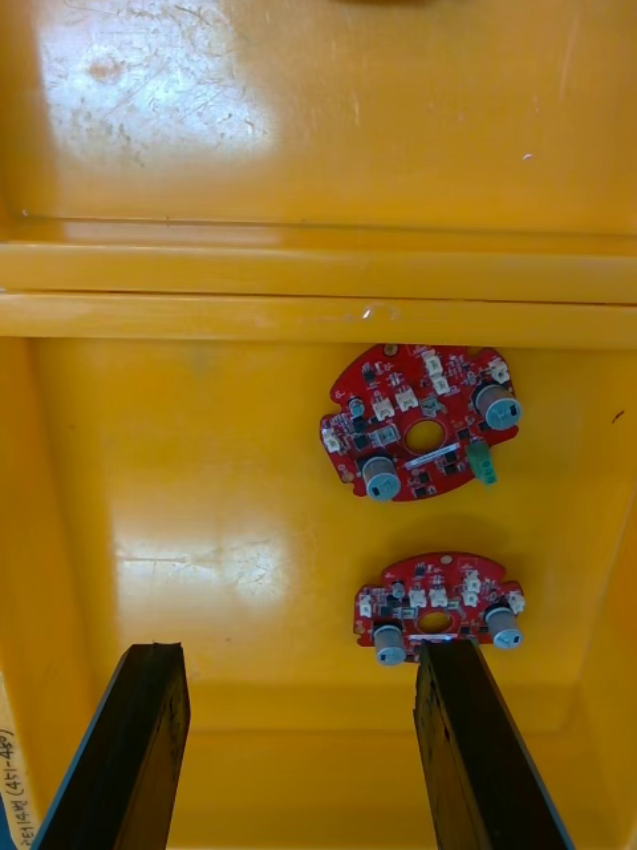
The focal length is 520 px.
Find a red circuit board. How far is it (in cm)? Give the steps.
Pixel: (463, 589)
Edge pixels: (354, 623), (518, 583)
Size in the image = sqrt((518 - 354)^2 + (623 - 583)^2) = 169 px
True size: about 9.2 cm
Depth = focal length * true size / size in the image = 520 * 9.2 / 169 = 28.3 cm
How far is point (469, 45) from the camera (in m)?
0.199
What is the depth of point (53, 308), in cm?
17.2
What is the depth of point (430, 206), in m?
0.220
